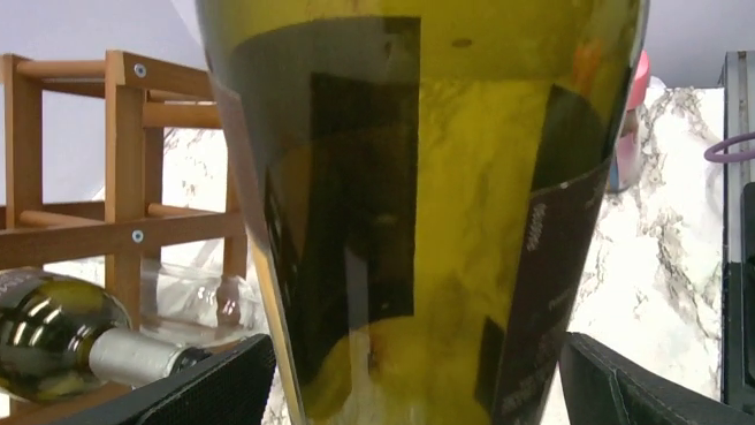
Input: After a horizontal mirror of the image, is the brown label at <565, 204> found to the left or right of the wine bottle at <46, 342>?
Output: Left
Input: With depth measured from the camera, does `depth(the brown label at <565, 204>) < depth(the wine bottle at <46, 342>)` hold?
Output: Yes
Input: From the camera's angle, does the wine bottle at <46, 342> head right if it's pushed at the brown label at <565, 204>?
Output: Yes
